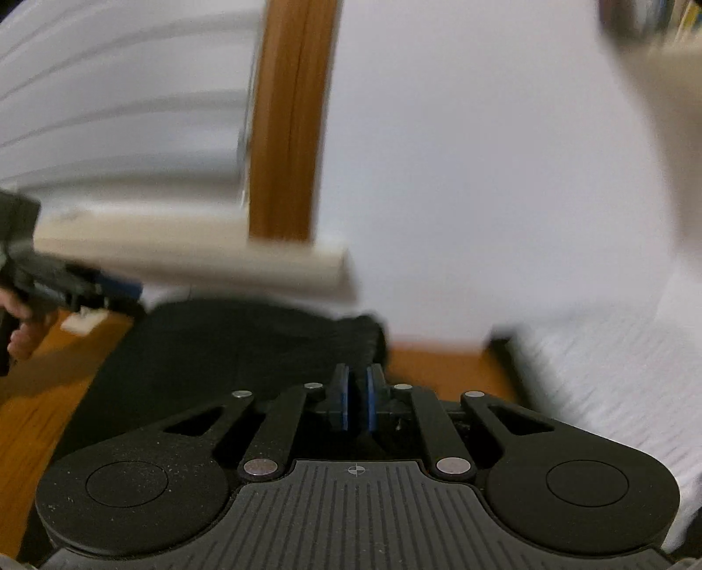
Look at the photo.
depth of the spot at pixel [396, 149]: 0.321 m
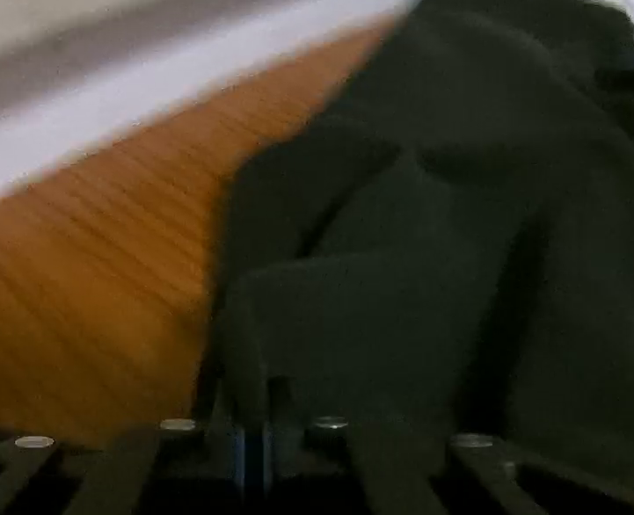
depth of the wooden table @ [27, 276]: 0.232 m
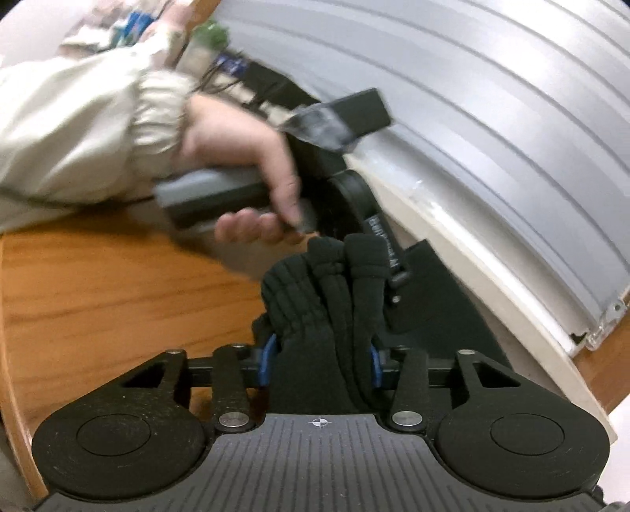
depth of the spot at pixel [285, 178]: 0.194 m
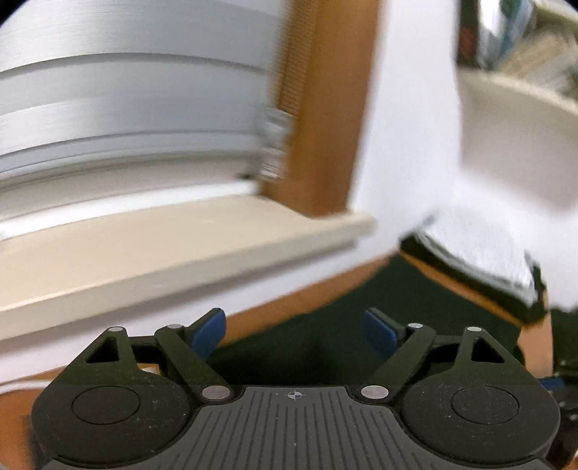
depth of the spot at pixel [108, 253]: 0.182 m
